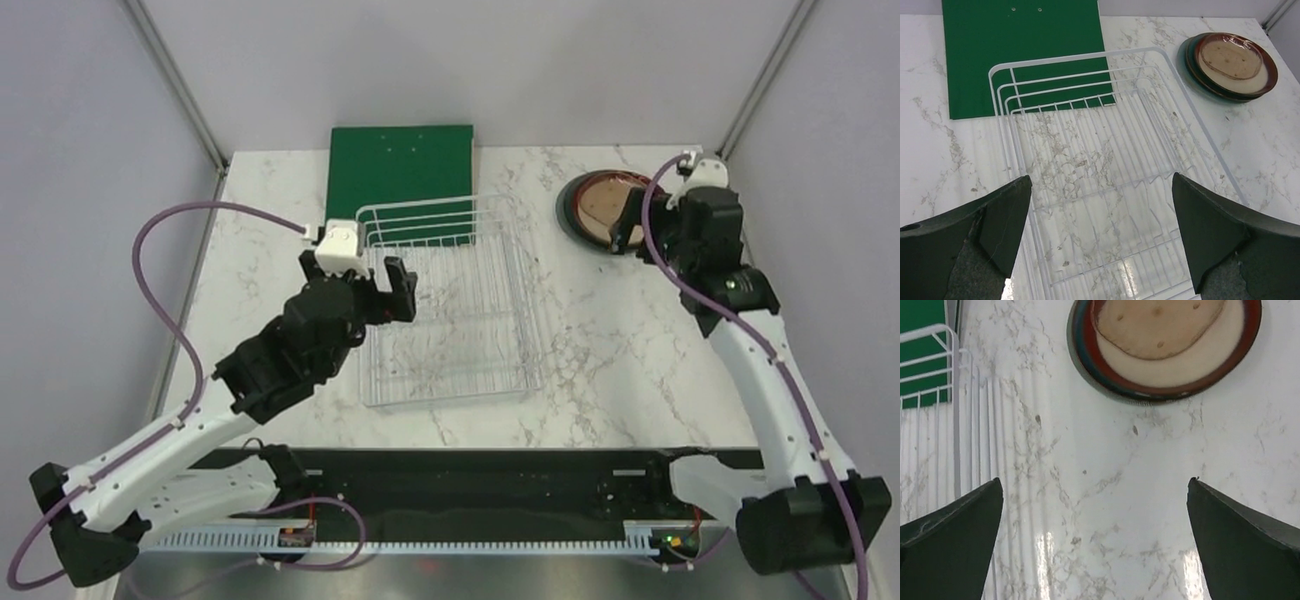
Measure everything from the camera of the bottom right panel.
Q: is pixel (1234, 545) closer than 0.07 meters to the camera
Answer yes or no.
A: No.
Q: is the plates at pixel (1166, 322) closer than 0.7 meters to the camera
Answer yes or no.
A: Yes.
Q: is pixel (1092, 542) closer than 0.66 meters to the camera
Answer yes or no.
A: Yes.
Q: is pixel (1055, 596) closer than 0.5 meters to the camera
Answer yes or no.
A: Yes.
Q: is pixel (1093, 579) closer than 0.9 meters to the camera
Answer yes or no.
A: Yes.
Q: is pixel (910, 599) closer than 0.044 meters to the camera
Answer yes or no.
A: No.
